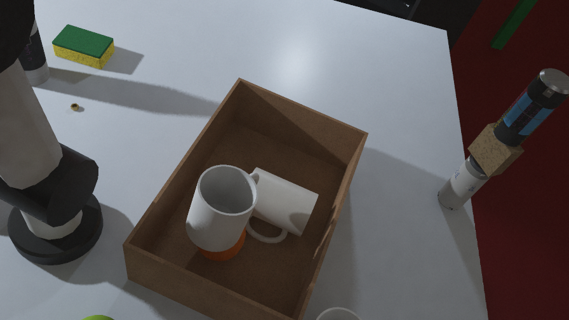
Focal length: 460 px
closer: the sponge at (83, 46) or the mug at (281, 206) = mug
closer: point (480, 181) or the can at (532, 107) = can at (532, 107)
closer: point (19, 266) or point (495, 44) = point (19, 266)
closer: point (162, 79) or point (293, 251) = point (293, 251)
